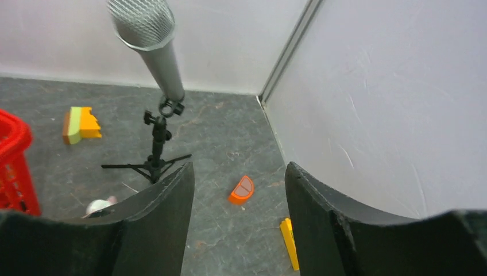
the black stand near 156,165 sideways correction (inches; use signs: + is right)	-6.3
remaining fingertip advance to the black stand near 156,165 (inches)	6.9
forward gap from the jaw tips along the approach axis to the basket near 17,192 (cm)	6.9
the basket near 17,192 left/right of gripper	left
